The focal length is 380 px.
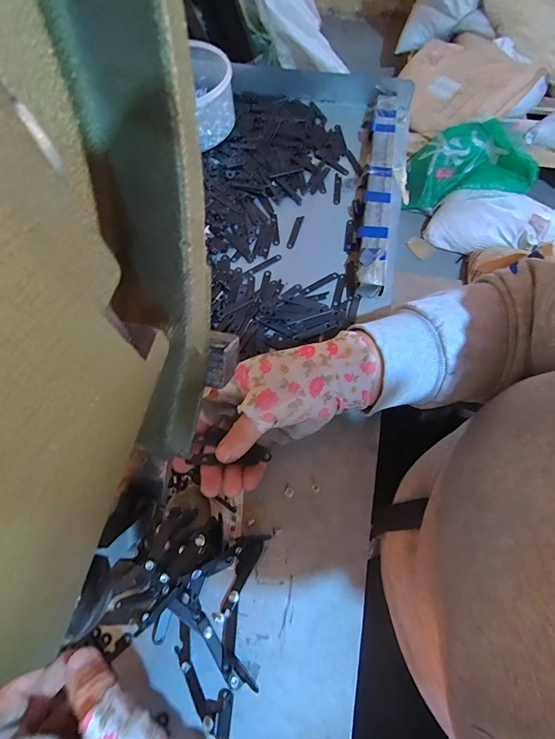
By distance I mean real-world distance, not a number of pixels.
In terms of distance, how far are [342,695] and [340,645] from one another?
0.030 m

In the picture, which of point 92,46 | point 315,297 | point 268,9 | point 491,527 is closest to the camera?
point 92,46

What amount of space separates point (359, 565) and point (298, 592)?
53 millimetres

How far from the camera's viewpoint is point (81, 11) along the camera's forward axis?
0.097 metres

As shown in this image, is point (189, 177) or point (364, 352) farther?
point (364, 352)

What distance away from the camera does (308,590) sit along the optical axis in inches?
11.78

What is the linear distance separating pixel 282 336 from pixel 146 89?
0.962 ft

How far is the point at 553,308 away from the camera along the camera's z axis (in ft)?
0.872

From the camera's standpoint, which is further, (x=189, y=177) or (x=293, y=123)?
(x=293, y=123)

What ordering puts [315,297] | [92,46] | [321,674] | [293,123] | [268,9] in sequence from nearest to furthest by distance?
[92,46]
[321,674]
[315,297]
[293,123]
[268,9]

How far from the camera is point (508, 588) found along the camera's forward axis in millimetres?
229

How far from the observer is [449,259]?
1459 millimetres

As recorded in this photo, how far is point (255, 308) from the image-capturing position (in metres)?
0.404

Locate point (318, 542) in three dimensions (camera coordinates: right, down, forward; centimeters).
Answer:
(3.5, 14.4, 31.5)

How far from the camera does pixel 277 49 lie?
1.587 meters

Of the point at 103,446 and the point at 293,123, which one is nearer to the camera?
the point at 103,446

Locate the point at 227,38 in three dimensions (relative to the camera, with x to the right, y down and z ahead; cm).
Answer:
(-19.4, -130.8, 149.1)

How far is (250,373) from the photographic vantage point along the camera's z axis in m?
0.280

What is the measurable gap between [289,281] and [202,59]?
363 millimetres

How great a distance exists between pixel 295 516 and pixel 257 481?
68mm

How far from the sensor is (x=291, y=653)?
0.935 feet

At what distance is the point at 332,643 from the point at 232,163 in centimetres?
53.9

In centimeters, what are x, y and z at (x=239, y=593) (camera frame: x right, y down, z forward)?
(-3.0, 17.7, 30.1)
